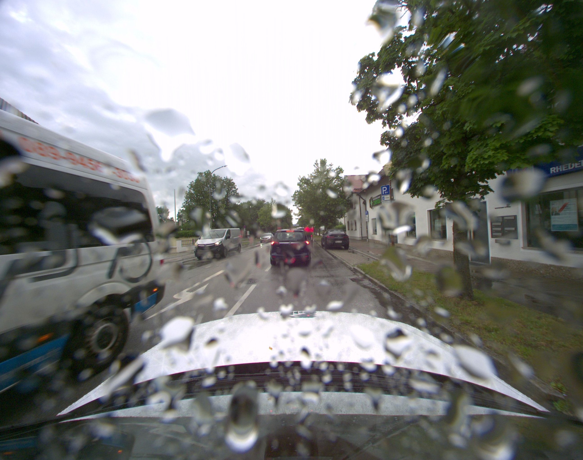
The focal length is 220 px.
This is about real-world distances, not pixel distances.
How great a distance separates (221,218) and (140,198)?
29764mm

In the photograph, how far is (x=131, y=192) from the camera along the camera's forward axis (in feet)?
10.0

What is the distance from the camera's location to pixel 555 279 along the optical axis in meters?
5.71

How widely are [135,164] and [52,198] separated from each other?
1.26 metres

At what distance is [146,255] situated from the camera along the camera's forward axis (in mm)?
3142

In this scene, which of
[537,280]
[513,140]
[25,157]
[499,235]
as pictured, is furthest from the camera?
[499,235]

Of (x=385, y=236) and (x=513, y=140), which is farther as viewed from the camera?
(x=385, y=236)

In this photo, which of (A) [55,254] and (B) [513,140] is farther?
(B) [513,140]

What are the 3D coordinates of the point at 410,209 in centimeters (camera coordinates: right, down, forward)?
(734, -123, 1393)

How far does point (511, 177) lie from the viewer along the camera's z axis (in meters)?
6.85

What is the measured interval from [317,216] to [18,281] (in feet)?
101

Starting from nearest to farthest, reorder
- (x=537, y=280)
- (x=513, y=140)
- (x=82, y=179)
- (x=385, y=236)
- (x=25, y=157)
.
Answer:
(x=25, y=157)
(x=82, y=179)
(x=513, y=140)
(x=537, y=280)
(x=385, y=236)

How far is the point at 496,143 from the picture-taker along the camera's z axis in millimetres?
2869

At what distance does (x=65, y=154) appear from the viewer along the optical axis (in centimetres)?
227

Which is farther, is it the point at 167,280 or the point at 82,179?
the point at 167,280

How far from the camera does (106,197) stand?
2627mm

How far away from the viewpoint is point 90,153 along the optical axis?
257 cm

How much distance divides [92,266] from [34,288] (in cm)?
52

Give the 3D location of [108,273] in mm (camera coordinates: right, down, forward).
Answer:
(-2165, 506, 2525)

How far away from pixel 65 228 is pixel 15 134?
2.78 feet

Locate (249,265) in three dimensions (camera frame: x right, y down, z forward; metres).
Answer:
(-2.10, 1.64, 9.96)

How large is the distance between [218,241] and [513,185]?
14.2 metres

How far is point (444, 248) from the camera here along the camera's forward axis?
1070 centimetres
